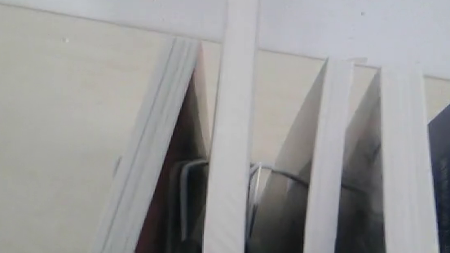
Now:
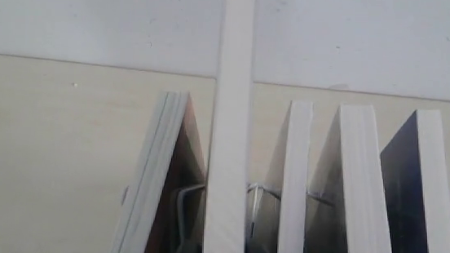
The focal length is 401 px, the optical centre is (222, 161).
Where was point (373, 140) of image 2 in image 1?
[421, 113]
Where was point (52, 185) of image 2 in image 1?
[40, 153]
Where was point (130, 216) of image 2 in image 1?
[123, 191]
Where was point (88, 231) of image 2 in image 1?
[78, 204]
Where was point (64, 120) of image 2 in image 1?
[56, 82]
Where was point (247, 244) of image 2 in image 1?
on the gripper
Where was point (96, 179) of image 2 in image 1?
[88, 149]
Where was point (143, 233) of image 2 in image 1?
[139, 212]
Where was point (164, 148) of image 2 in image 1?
[167, 112]
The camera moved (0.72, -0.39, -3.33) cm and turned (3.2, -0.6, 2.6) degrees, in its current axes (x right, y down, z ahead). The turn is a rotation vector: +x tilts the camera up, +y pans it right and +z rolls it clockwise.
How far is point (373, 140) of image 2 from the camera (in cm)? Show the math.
Match in image 1: (421, 113)
Lens distortion: small
With the camera's turn undone = (421, 113) rotated by (-3.2, 0.6, -2.6) degrees = (423, 126)
Parallax in x = 423 - 373 = 50 px
Pixels from centre = 423 - 222 = 201 px
Depth = (focal length × move right - pixels from centre × move ahead) / parallax = (401 × 0.72 - 201 × (-3.33)) / 50 = (288.72 - (-669.33)) / 50 = 958.05 / 50 = 19.2 cm
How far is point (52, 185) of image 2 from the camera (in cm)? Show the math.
Match in image 1: (40, 153)
Lens distortion: small
With the camera's turn undone = (40, 153) rotated by (-3.2, 0.6, -2.6) degrees = (45, 184)
Parallax in x = 45 - 52 = -7 px, too small to triangulate
Estimated depth ≈ 43.9 cm
